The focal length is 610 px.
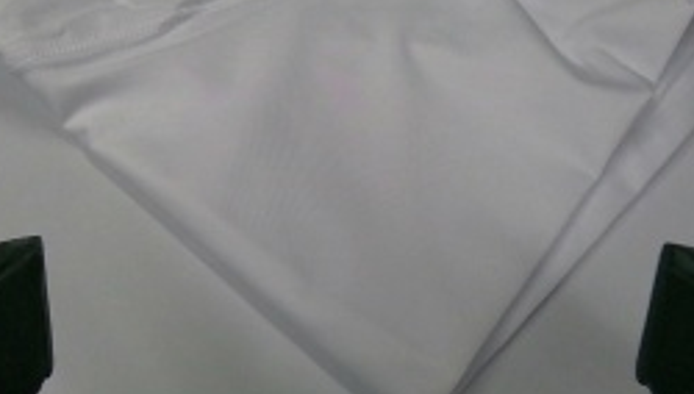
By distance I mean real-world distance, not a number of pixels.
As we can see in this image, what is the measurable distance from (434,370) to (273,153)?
0.078 m

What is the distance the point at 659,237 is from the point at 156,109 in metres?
0.156

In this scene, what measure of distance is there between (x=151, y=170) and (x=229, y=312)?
5.1 centimetres

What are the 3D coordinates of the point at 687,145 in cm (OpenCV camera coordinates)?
(10.6, -1.6, 20.3)

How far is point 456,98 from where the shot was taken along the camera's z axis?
200 mm

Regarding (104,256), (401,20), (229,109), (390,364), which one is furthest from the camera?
(401,20)

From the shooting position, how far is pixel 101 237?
174 millimetres

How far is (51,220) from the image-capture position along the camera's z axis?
0.177m

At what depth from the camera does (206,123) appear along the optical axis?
0.619ft

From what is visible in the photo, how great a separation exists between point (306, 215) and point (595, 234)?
82 mm

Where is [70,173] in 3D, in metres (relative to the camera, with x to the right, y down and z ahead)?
(-0.089, -0.008, 0.187)

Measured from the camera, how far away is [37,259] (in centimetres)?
7.9

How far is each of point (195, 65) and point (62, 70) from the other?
0.044 meters

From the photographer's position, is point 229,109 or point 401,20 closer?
point 229,109

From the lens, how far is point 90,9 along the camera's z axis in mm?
206

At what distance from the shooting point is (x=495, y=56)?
21.0cm

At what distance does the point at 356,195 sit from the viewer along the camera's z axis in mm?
177

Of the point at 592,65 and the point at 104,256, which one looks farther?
the point at 592,65

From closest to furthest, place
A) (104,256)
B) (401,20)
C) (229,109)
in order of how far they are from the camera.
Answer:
(104,256) < (229,109) < (401,20)

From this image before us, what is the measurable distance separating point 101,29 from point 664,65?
18.9cm

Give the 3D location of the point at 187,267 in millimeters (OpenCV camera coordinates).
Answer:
(-46, 20, 170)

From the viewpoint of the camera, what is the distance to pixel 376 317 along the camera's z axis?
6.18 inches
